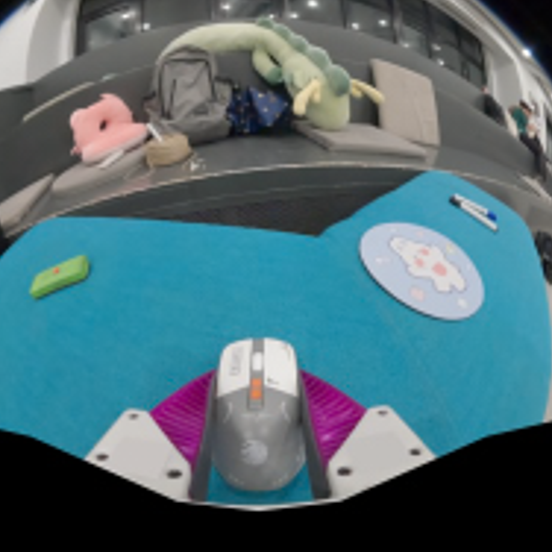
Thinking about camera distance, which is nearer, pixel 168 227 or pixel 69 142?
pixel 168 227

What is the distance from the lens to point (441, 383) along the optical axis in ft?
0.62

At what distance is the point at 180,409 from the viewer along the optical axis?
0.341 ft

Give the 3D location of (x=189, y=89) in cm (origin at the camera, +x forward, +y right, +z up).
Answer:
(72.5, -30.7, 69.7)

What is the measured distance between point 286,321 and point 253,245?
14.0 cm

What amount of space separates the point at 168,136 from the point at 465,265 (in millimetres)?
864

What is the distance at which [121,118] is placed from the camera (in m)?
0.76

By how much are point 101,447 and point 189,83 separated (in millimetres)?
1055

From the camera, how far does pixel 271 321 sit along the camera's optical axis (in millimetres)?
250

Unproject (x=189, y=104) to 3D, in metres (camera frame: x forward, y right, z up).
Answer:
(0.745, -0.304, 0.632)

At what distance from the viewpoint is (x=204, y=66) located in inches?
27.89

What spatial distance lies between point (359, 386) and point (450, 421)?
0.333ft

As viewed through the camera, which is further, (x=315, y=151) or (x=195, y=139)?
(x=195, y=139)

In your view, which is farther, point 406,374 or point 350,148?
point 350,148

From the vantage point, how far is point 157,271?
0.31 metres

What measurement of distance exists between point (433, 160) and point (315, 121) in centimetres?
51.4

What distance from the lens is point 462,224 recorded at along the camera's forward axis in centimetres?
41.7

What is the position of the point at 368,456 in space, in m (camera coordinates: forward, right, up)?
(0.068, 0.033, -0.062)

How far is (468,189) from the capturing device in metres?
0.61

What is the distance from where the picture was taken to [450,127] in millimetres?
1195

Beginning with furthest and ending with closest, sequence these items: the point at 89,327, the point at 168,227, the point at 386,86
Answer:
the point at 386,86, the point at 168,227, the point at 89,327

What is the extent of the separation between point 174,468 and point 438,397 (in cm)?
22.2

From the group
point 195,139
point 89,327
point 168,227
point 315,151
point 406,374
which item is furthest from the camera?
point 195,139
